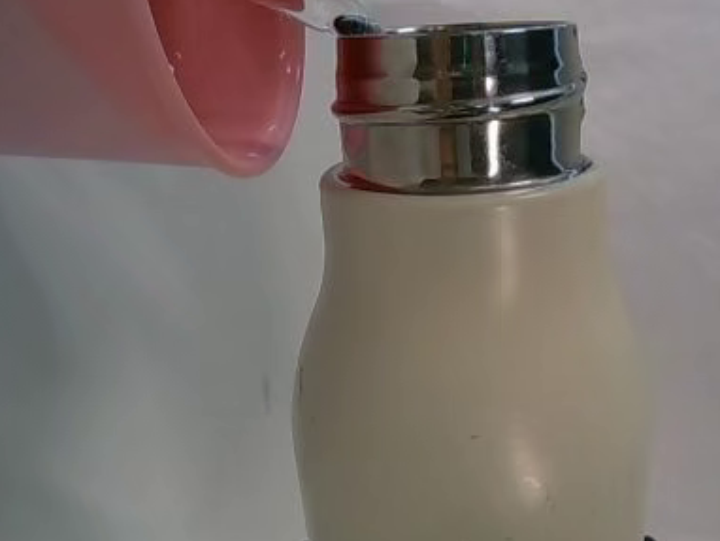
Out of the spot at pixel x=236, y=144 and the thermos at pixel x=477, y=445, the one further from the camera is the spot at pixel x=236, y=144.
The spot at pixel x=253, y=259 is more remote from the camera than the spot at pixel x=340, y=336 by 9.2 inches.
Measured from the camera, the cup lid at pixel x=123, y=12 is 4.0 inches away.
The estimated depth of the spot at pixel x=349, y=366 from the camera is 4.7 inches.
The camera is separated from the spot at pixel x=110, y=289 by 9.5 inches.
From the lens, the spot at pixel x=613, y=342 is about 4.6 inches away.
